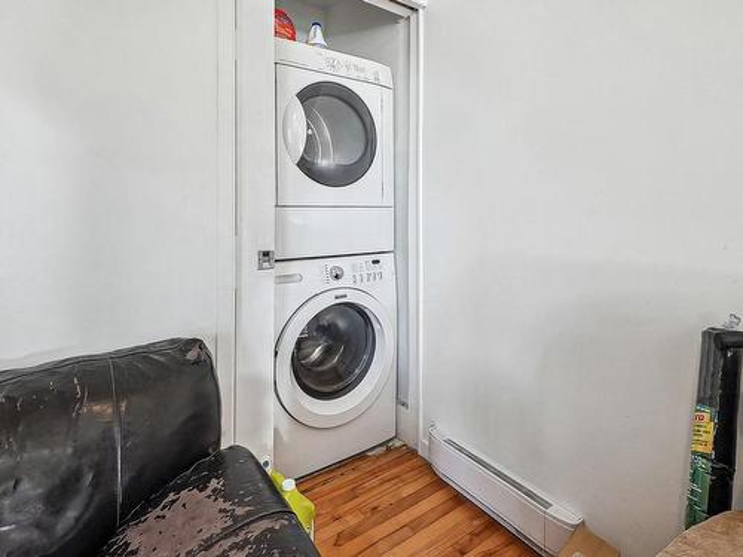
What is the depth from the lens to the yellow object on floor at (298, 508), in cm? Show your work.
Opposite edges: (281, 481), (315, 534)
Actual span across the line of sight ≈ 19.0 cm
Span in the image = √((315 - 281)² + (534 - 481)²) = 63 px
Focal length ≈ 430 px
Depth = focal length × actual span / span in the image = 430 × 19.0 / 63 = 129.7 cm
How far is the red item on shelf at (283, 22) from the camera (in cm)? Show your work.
Opposite edges: (283, 9), (283, 38)
Actual span across the line of sight ≈ 11.6 cm
Span in the image = 38 - 9 = 29 px
Depth = focal length × actual span / span in the image = 430 × 11.6 / 29 = 172.0 cm
